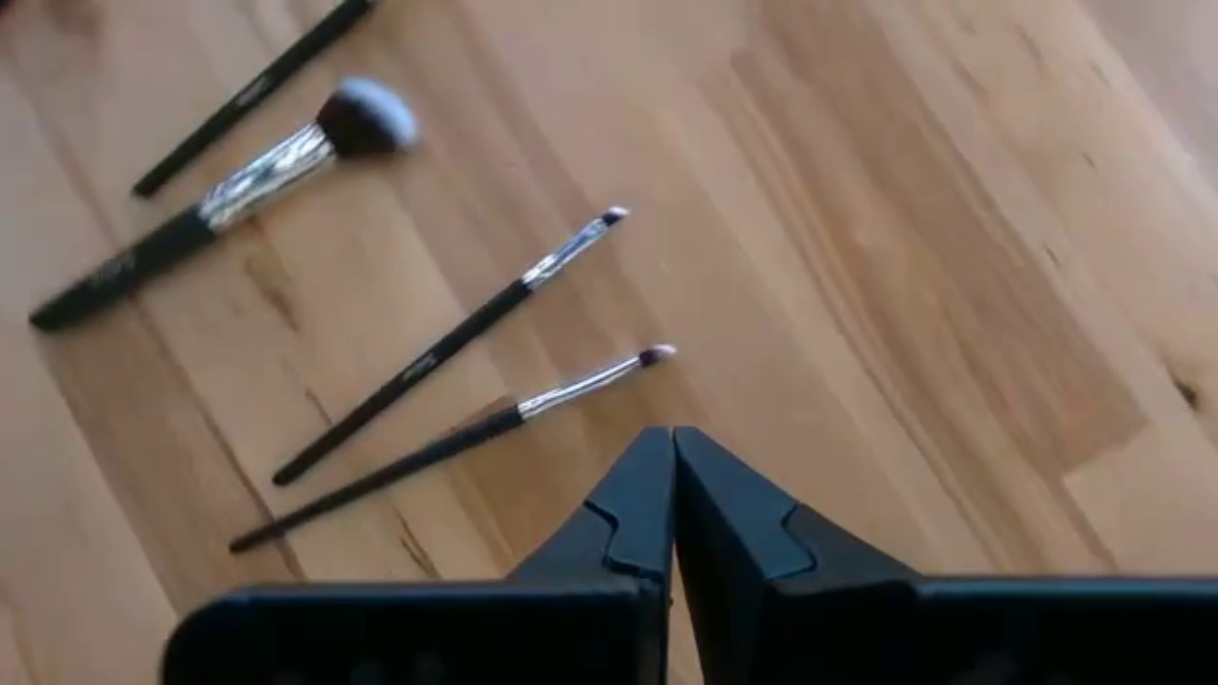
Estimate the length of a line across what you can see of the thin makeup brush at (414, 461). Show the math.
Real size ≈ 15.5 cm
Endpoints: (231, 546), (668, 345)
Size in pixels = √((668 − 231)² + (546 − 345)²) = 481 px
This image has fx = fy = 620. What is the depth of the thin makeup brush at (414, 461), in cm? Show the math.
Distance = focal length × real size / size in pixels = 620 × 15.5 / 481 = 20.0 cm
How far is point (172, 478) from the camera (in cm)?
20.2
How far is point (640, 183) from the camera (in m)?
0.201
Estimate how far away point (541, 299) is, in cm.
20.0
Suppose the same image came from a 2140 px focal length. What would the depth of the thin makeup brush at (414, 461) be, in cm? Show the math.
Distance = focal length × real size / size in pixels = 2140 × 15.5 / 481 = 69.0 cm
